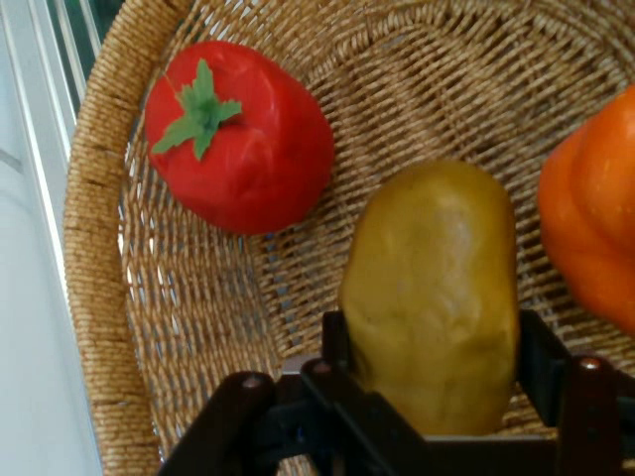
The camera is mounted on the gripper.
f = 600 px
Input: After rotating the image 360 degrees, is the yellow-brown potato on the left or right of the orange pepper located at column 595, row 228?
[1] right [2] left
Output: [2] left
Input: Which piece, right or left, would the red pepper located at column 238, row 139 land in if the picture were sliced top to bottom at a point between the yellow-brown potato and the red pepper located at column 238, row 139?
[1] left [2] right
Output: [1] left
Input: If a visual-servo error is the orange pepper located at column 595, row 228's pixel position minus the red pepper located at column 238, row 139's, does the x part of that error point left or right?
[1] right [2] left
Output: [1] right
